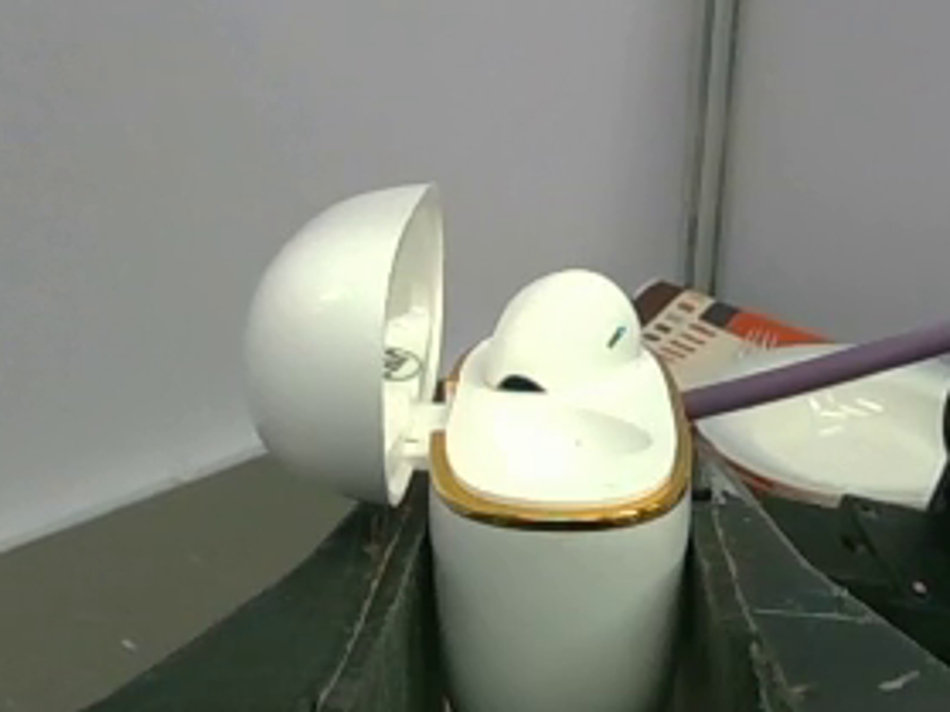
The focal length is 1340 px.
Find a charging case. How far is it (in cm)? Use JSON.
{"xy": [560, 516], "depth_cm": 10.4}
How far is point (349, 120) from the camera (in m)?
0.837
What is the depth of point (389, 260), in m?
0.130
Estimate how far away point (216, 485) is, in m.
0.788
